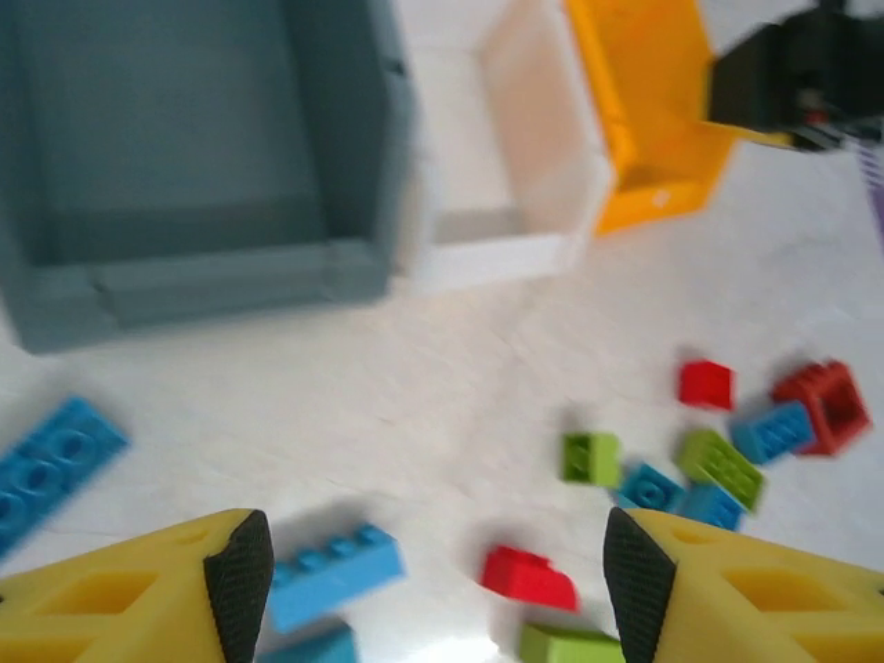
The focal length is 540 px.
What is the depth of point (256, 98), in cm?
30.4
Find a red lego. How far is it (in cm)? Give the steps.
Position in the image: (517, 573)
Edges: (485, 566), (574, 588)
Apparent size = sqrt((574 - 485)^2 + (588 - 566)^2) = 92 px
Physical size: about 5.0 cm
Depth = focal length * physical size / apparent size = 540 * 5.0 / 92 = 29.3 cm
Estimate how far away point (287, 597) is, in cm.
23.8
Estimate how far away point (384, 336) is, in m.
0.313
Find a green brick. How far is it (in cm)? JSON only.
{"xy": [710, 459], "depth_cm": 37.6}
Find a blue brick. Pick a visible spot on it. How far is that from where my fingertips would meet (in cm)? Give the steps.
Where the fingertips would meet: pixel (438, 538), depth: about 9.3 cm
Blue brick: pixel (323, 579), depth: about 24.5 cm
Forward = object depth - fingertip depth = 24.5 - 9.3 = 15.2 cm
Right of the fingertips: about -5.1 cm
Down from the fingertips: about 7.7 cm
Straight-line distance = sqrt(forward^2 + right^2 + down^2) = sqrt(15.2^2 + (-5.1)^2 + 7.7^2) = 17.8 cm
